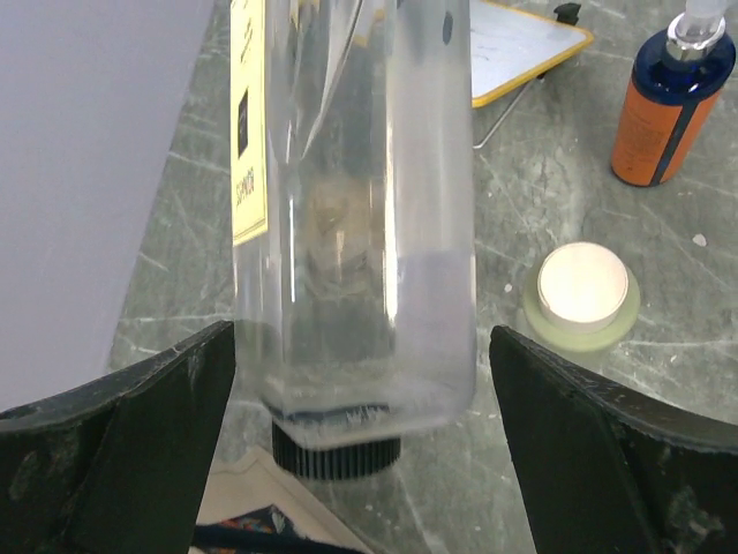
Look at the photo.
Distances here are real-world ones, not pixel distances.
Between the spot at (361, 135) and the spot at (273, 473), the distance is 431 mm.
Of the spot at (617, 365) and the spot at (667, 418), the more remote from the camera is the spot at (617, 365).
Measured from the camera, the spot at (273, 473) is 448 mm away.
